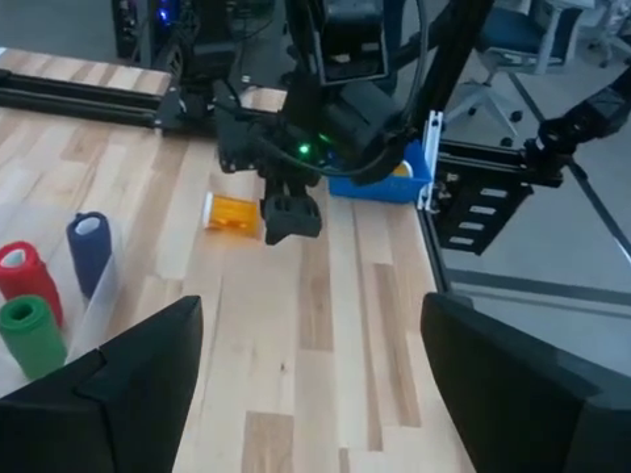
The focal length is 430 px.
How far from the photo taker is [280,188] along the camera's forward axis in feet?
1.518

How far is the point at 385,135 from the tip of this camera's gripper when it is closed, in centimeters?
28.3

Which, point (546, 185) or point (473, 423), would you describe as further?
point (546, 185)

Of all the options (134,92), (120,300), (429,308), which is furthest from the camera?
(134,92)

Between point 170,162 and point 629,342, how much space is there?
2.015 m

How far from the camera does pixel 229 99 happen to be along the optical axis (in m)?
0.700

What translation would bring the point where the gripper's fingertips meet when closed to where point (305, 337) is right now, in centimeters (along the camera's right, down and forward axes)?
(-1.3, 9.6, 38.4)

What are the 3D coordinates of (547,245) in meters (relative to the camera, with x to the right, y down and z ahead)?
(1.151, 0.043, 2.211)

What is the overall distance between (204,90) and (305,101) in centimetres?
34.5

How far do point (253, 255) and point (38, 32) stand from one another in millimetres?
2878

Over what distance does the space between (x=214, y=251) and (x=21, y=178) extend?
0.300 meters

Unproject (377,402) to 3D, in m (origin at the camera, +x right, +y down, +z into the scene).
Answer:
(0.065, 0.177, 0.456)

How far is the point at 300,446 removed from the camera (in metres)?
0.408

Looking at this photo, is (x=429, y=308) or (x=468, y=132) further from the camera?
(x=468, y=132)

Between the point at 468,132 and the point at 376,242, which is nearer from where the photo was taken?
the point at 376,242

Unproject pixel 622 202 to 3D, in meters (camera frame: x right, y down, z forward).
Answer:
(1.779, -0.194, 2.612)

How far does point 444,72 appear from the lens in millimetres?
679

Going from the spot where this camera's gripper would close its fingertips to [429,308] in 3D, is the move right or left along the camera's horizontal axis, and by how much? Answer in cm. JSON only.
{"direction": "right", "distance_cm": 2.7}

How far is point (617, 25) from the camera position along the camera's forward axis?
379.9 centimetres

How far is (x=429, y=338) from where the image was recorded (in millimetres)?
106

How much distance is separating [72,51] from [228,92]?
2348mm

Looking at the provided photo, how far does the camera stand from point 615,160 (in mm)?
2975

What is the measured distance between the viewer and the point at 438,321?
0.330 feet

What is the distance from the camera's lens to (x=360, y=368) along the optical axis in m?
0.481

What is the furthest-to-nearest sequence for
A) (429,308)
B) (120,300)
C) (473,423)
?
(120,300)
(429,308)
(473,423)

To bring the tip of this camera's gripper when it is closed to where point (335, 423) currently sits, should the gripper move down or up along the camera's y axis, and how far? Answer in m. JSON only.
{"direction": "down", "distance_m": 0.169}
